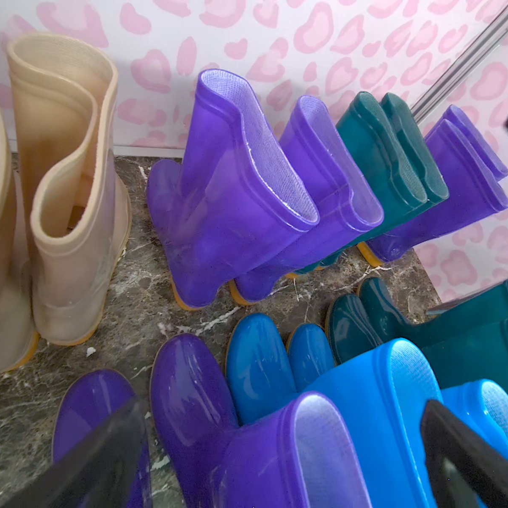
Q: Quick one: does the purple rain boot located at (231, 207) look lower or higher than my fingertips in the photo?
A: Higher.
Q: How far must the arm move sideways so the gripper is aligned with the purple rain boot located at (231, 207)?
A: Left by 42 mm.
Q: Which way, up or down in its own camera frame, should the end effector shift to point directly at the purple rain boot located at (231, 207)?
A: Up.
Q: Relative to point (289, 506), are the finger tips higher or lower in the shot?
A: Higher.
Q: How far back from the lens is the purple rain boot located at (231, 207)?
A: Approx. 245 mm.
